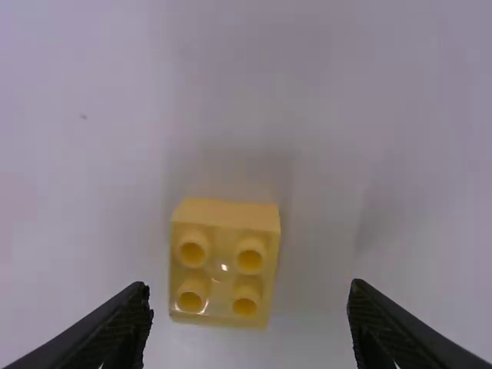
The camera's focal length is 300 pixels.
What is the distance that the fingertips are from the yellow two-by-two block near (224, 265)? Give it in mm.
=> 16 millimeters
